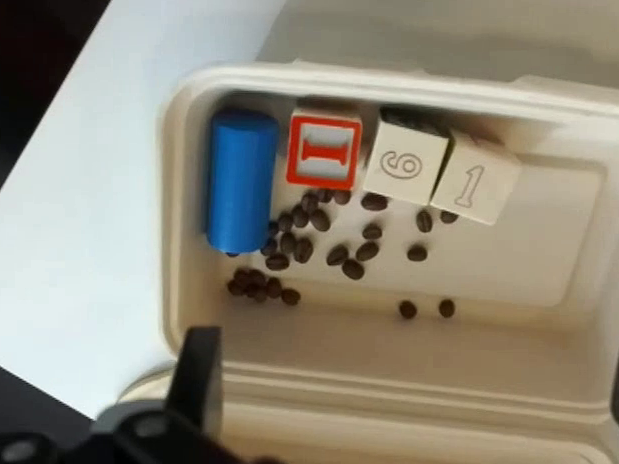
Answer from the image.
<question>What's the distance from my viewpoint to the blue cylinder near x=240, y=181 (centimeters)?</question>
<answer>Approx. 32.3 centimeters</answer>
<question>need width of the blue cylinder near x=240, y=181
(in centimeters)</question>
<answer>Approx. 2.9 centimeters</answer>
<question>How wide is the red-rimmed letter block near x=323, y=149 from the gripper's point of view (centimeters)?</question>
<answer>Approx. 2.9 centimeters</answer>
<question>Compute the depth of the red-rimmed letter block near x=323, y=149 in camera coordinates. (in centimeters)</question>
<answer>Approx. 30.9 centimeters</answer>
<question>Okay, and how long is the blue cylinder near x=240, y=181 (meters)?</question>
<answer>Approx. 0.066 meters</answer>
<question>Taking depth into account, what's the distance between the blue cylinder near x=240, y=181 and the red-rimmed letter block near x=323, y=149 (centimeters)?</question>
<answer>Approx. 4.0 centimeters</answer>
